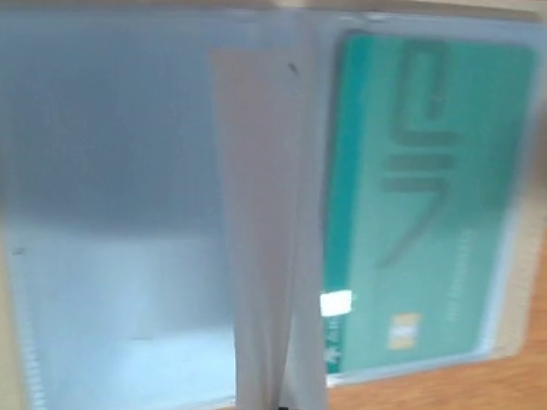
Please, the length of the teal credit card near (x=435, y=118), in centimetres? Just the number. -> 8.8
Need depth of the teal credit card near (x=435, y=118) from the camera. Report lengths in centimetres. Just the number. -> 14.0
